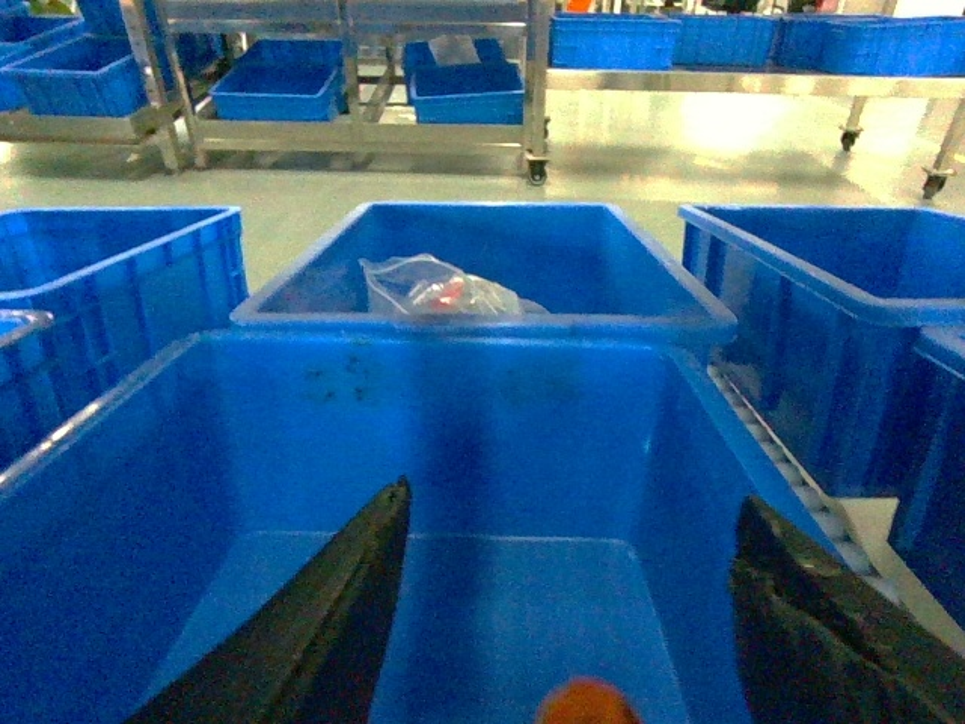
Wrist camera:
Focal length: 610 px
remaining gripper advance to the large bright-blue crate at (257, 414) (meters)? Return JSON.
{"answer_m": 0.260}
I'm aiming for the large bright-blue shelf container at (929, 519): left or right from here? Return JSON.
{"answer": "right"}
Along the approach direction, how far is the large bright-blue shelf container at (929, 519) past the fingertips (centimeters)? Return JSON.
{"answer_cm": 23.8}
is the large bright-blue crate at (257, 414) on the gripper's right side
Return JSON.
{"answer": false}
